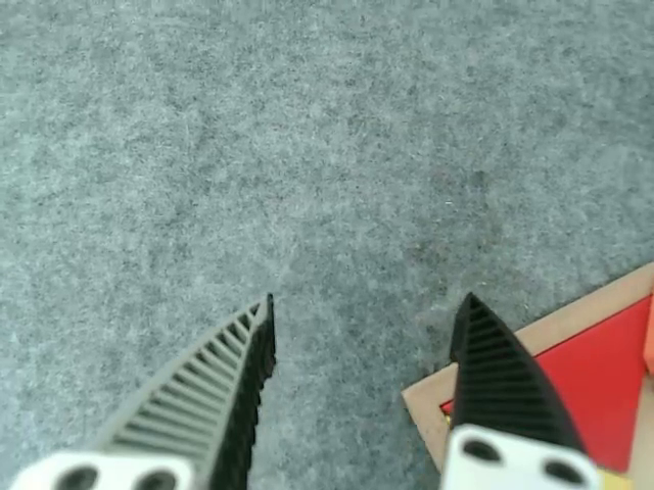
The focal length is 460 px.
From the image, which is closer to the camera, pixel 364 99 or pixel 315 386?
pixel 315 386

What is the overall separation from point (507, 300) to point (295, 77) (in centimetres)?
13.5

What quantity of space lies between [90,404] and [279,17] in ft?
0.61

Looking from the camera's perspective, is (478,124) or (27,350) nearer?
(27,350)

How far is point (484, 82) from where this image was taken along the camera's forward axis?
0.707 ft

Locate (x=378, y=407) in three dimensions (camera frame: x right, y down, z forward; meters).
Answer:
(0.020, 0.062, 0.176)

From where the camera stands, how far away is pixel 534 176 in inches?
8.03

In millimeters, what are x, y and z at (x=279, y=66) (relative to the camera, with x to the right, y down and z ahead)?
(-21, -83, 214)

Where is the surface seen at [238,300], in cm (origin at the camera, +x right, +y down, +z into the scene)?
(-3.5, 2.2, 18.5)

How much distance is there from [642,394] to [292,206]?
0.15 meters

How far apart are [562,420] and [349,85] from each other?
0.17m

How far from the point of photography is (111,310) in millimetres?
183

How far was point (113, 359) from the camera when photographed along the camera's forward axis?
178mm

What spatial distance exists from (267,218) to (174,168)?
46 mm

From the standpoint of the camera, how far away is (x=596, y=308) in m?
0.18

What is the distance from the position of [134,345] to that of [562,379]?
16.3 centimetres

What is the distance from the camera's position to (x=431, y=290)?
189 millimetres

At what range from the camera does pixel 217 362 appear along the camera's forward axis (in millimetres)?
97

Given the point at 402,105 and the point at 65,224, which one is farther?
the point at 402,105

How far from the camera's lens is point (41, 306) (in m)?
0.18

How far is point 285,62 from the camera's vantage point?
8.46 inches
